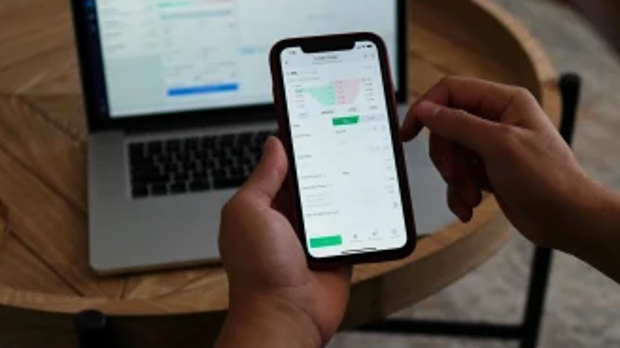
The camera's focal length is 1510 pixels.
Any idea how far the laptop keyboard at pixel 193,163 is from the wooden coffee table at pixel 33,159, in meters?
0.15m
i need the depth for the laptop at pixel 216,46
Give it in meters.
1.33m
